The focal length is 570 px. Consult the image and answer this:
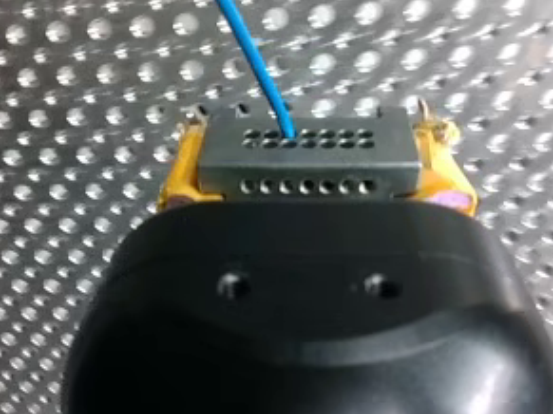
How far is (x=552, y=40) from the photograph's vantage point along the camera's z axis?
239 millimetres

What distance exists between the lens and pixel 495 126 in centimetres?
25.9

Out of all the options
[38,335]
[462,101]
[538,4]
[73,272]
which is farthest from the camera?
[38,335]

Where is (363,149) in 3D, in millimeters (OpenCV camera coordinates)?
(19, -13, 125)

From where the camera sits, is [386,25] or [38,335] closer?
[386,25]

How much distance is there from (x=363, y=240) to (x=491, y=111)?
0.647 ft

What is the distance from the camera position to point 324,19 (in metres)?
0.247

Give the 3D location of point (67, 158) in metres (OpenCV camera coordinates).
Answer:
(-0.107, -0.025, 0.295)

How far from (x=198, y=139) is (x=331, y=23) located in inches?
5.23

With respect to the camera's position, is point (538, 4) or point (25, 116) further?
point (25, 116)

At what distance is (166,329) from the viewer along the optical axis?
2.88 inches

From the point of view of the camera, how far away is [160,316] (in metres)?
0.074

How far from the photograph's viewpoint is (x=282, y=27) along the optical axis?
0.823ft

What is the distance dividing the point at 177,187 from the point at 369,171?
1.66 inches

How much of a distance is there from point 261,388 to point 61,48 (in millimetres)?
242

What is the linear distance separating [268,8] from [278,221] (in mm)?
182

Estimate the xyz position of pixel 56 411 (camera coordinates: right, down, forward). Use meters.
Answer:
(-0.148, 0.137, 0.387)

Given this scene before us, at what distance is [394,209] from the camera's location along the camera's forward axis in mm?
90

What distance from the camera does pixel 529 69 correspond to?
24.6cm

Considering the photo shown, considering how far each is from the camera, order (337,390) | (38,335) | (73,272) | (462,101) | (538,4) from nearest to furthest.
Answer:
(337,390) < (538,4) < (462,101) < (73,272) < (38,335)

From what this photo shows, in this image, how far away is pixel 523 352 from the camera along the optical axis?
0.075 metres

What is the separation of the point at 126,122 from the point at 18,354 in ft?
0.603
